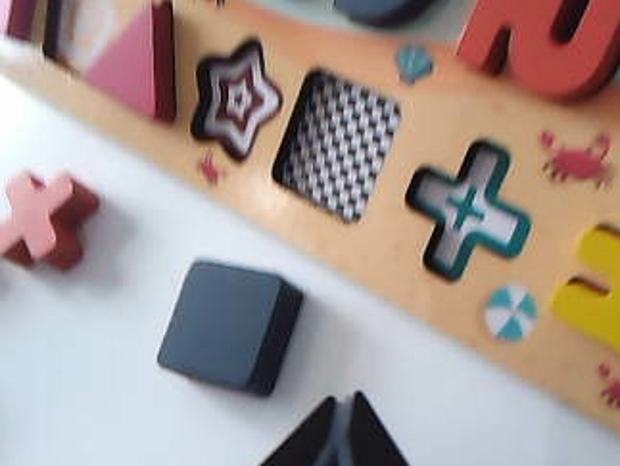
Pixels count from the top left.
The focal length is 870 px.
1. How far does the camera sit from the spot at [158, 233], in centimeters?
around 28.1 cm
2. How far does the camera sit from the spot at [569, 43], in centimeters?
around 19.6 cm
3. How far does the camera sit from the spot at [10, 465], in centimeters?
around 27.9 cm
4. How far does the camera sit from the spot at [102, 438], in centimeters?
around 26.8 cm
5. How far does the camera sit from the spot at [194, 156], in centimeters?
around 26.7 cm
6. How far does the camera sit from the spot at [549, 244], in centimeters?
around 20.2 cm
